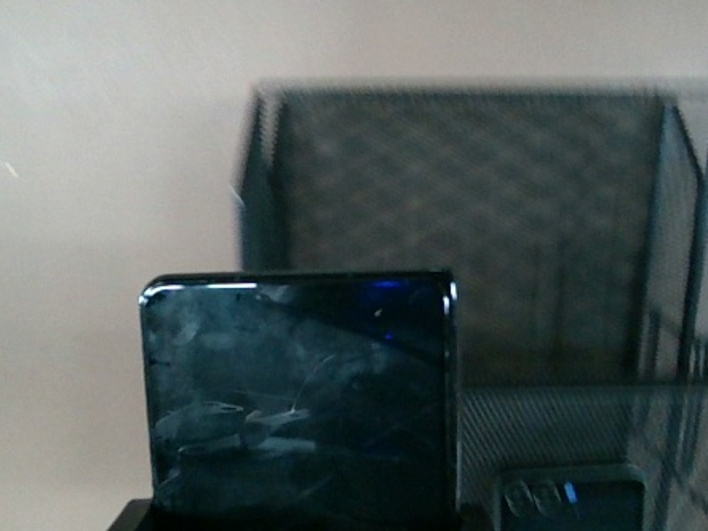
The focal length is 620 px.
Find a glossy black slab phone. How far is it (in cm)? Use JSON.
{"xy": [301, 389], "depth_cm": 14.2}
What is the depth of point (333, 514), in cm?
14.5
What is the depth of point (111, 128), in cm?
39.2
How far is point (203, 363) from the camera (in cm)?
14.3
